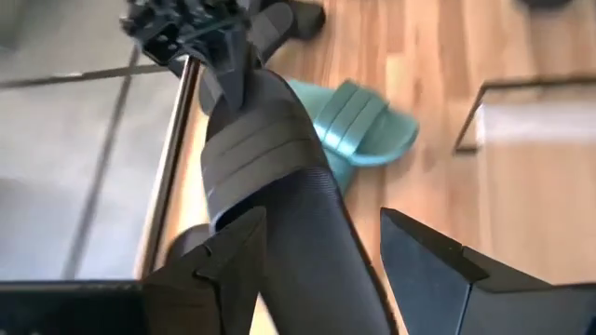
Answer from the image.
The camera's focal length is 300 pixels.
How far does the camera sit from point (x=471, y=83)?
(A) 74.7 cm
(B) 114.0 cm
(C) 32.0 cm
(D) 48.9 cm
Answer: D
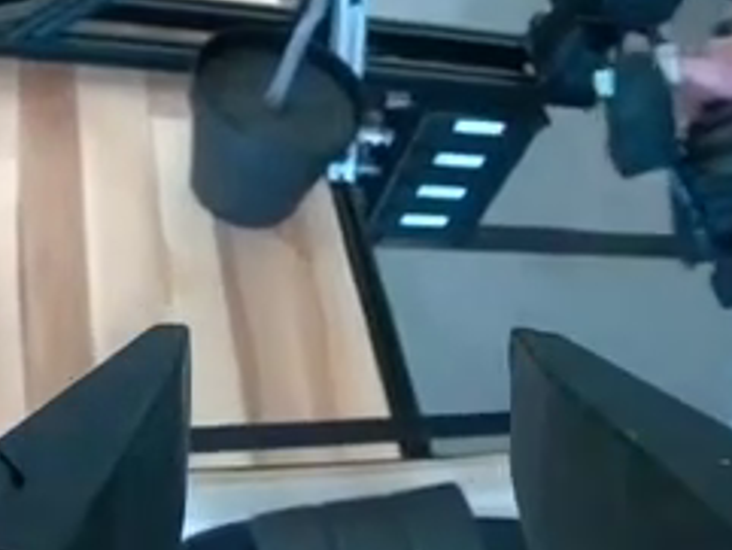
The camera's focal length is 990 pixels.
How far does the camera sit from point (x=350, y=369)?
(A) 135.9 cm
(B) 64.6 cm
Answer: B
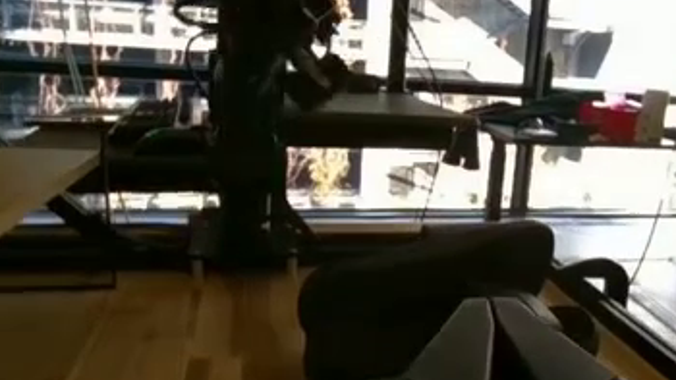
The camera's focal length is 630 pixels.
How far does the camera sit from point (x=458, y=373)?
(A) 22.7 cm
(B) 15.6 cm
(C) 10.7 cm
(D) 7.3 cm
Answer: D
